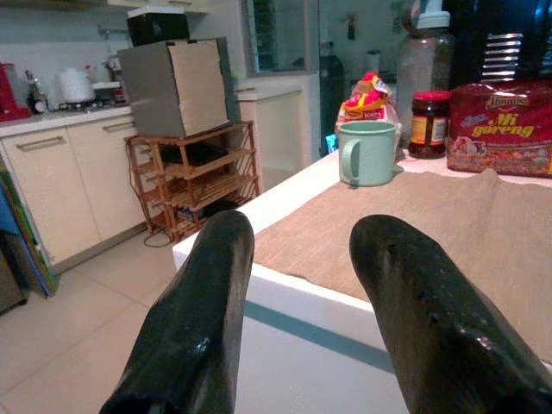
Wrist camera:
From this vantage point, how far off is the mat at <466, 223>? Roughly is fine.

Approximately 0.36 meters.

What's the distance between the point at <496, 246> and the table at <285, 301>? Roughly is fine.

~0.20 meters

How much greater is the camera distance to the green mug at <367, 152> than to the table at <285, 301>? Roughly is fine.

About 0.17 meters further away.

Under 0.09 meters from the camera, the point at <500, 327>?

Yep.

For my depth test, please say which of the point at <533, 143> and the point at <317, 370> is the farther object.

The point at <533, 143> is the more distant one.

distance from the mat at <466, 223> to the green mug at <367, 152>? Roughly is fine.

Approximately 0.15 meters.

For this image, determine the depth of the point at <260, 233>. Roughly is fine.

Somewhere near 0.38 meters.

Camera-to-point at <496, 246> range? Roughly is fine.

0.32 meters, roughly.

